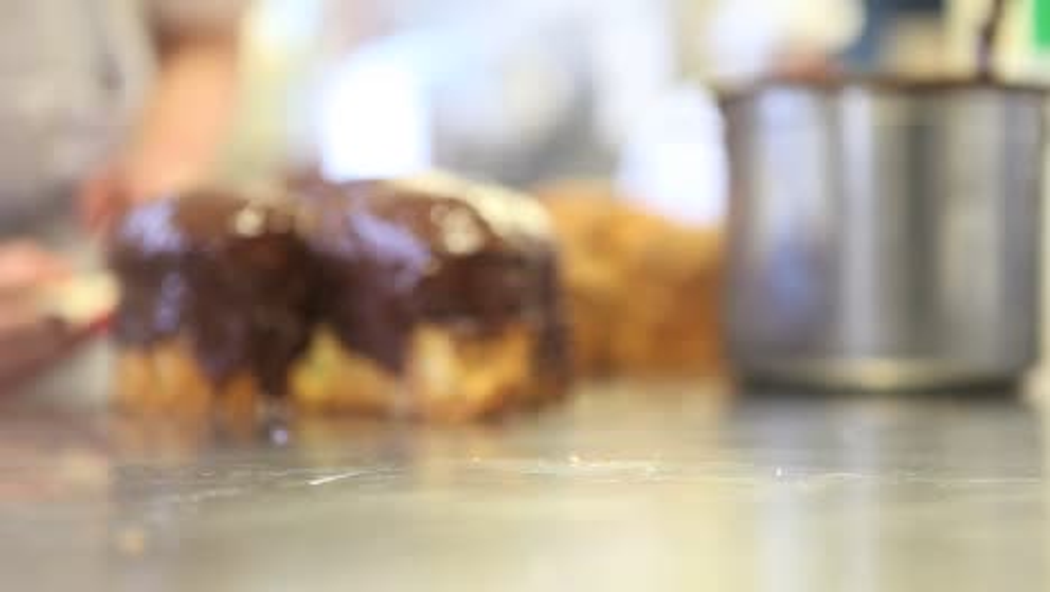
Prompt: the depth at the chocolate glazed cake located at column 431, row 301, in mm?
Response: 1023 millimetres

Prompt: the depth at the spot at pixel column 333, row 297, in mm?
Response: 1067 millimetres

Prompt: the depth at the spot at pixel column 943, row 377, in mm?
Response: 1178 millimetres

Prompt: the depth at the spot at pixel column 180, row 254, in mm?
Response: 1036 millimetres

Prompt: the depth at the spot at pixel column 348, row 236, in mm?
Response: 1050 millimetres

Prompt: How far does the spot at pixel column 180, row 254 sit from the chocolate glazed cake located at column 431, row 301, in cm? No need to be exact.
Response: 13 centimetres

